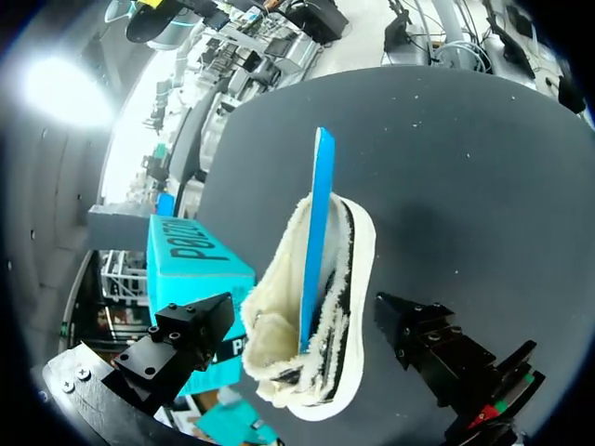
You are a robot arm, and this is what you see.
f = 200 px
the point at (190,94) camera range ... 127.7 in.
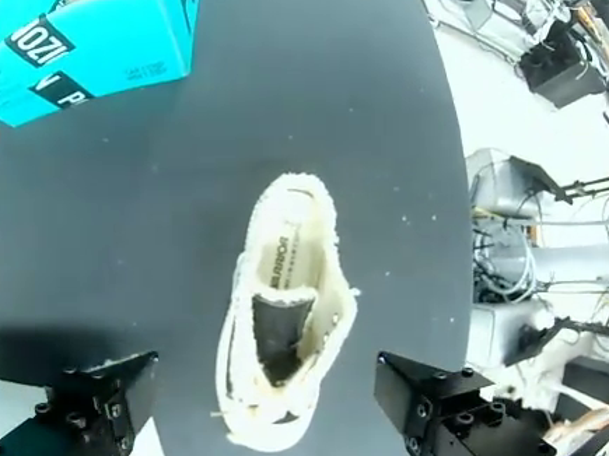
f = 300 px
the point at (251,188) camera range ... 11.6 in.
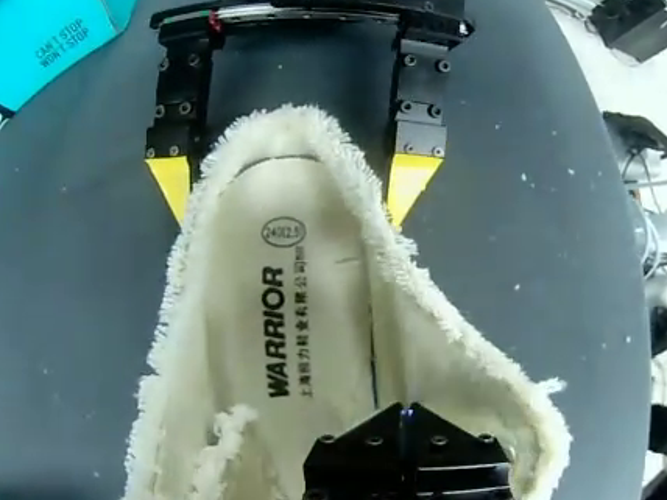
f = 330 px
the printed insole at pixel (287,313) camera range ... 4.9 in.
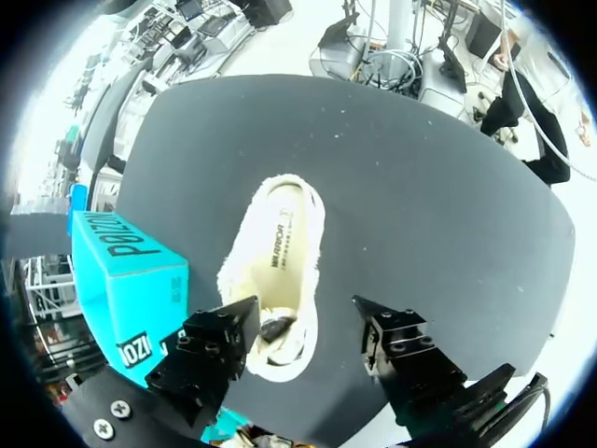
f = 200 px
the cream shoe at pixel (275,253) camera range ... 8.7 in.
